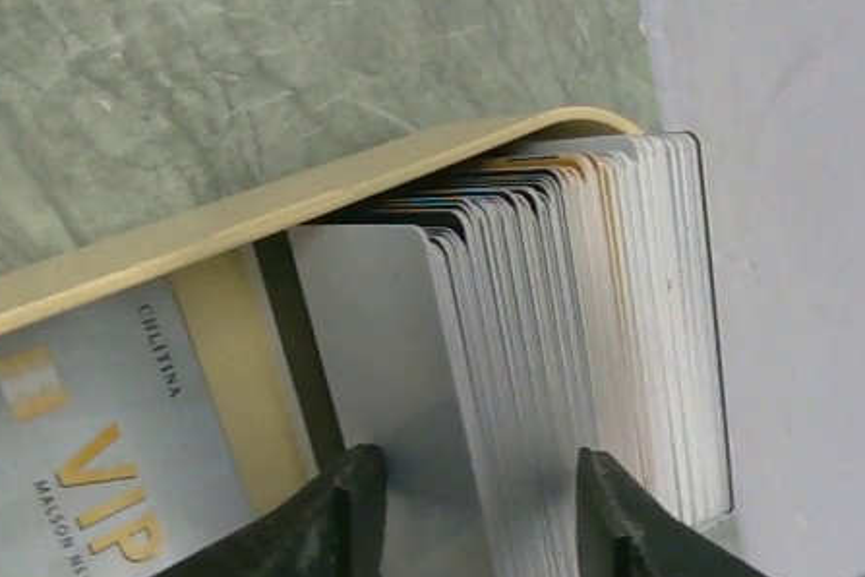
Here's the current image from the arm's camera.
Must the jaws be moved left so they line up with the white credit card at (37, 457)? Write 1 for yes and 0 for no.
1

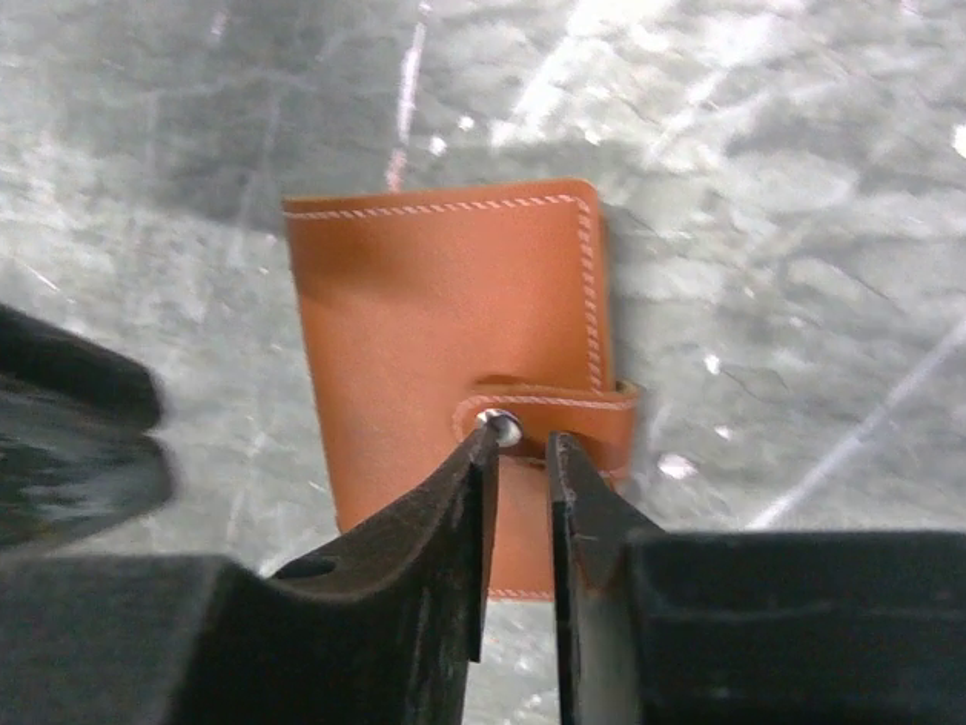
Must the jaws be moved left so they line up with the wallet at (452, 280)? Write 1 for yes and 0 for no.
1

